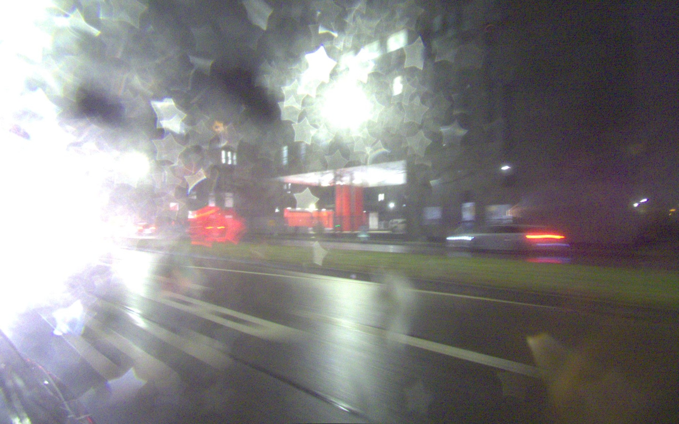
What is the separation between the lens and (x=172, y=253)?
1493 centimetres

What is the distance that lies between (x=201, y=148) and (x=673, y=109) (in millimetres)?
62820

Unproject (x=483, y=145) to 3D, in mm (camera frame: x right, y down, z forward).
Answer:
(11927, -5050, 28194)

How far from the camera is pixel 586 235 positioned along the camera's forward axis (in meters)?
23.6

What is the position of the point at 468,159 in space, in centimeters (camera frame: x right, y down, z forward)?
(1101, -406, 2891)

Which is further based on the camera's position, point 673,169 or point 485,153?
point 485,153

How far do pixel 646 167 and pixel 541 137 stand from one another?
943 cm

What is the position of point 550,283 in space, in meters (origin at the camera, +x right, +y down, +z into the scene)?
(4.20, 1.38, 6.88)

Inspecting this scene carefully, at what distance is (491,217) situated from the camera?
27.7 metres

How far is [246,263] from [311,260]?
216 centimetres

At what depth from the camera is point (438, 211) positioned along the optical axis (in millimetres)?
30588

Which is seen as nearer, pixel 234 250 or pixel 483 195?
pixel 234 250

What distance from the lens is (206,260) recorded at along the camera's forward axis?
12.8 metres

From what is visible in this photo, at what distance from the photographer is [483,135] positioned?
1113 inches

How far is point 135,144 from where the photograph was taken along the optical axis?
77784 millimetres

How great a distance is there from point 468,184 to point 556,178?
243 inches

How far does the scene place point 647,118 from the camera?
16.0 meters

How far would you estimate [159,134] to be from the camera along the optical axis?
69579 mm

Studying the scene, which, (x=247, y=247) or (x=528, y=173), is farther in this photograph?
(x=528, y=173)

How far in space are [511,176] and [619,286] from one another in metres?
22.1

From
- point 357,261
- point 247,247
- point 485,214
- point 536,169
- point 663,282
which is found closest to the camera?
point 663,282

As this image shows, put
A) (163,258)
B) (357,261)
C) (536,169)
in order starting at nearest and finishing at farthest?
1. (357,261)
2. (163,258)
3. (536,169)

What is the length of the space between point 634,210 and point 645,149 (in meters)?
7.45
